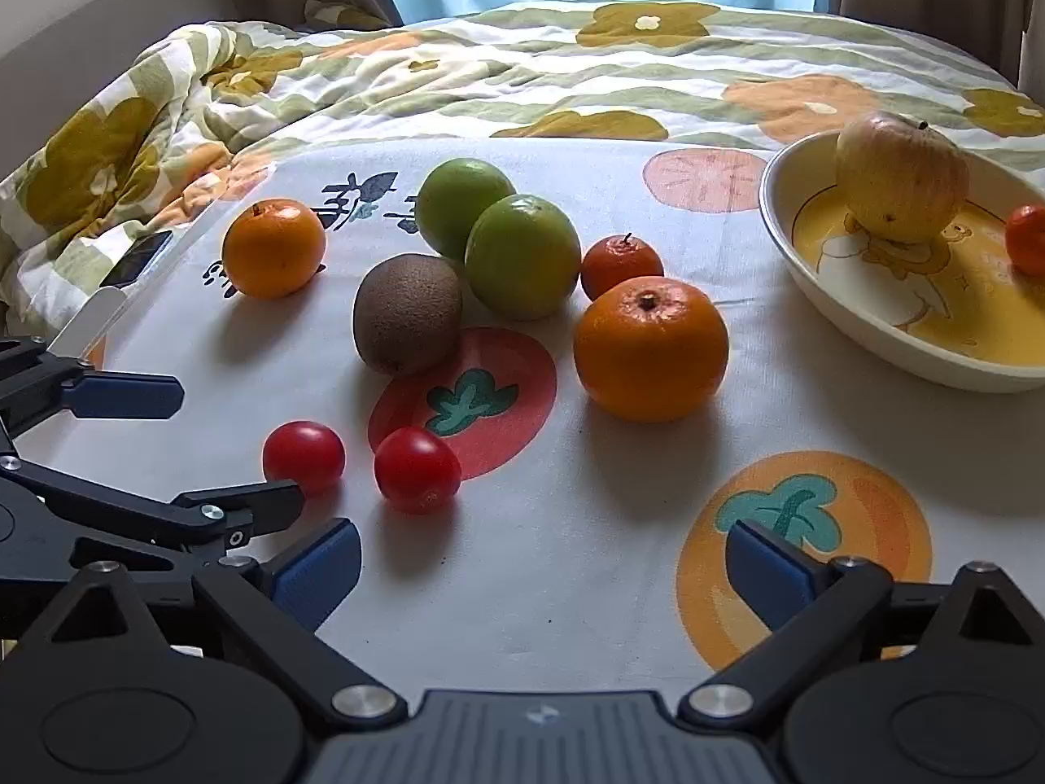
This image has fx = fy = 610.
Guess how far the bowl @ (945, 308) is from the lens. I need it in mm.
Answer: 240mm.
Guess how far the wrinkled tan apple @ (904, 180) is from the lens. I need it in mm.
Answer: 234mm.
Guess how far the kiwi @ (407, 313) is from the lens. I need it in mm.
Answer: 251mm.
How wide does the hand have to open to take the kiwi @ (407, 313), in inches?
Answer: 1.9in.
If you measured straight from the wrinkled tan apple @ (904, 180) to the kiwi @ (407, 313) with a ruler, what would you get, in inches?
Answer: 9.3in.
